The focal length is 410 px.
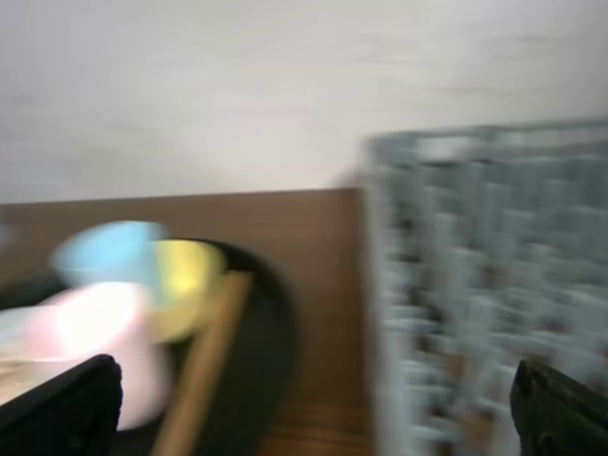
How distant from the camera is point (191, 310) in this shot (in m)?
0.36

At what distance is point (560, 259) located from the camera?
38.6 centimetres

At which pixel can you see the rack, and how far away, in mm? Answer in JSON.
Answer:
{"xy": [546, 279], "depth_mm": 358}

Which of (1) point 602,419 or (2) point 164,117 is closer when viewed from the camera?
(1) point 602,419

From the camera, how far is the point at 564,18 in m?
0.49

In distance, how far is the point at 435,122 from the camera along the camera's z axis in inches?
22.38

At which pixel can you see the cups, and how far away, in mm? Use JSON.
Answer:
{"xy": [104, 318], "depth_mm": 310}

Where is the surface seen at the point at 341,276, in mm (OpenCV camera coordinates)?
(39, 51, 429)

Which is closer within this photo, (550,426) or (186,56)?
(550,426)

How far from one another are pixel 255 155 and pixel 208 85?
119 millimetres

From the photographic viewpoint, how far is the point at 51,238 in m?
0.59

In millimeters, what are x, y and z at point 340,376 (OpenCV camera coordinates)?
(28, 114, 315)

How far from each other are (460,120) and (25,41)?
624 millimetres

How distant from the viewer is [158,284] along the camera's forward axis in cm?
36.6

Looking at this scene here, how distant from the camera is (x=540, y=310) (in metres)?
0.32

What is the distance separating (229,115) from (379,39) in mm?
233

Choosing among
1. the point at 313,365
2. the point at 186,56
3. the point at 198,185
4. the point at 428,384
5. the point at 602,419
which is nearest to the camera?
the point at 602,419

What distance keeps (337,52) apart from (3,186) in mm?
616

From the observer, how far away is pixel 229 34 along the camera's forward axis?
1.788 feet
